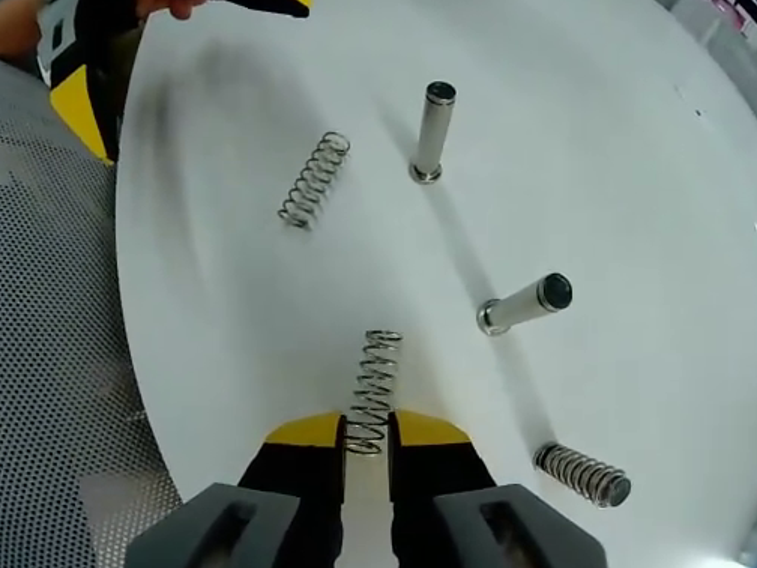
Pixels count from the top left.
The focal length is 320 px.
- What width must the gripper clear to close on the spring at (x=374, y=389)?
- Approx. 16 mm
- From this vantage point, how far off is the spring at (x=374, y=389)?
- Approx. 129 mm
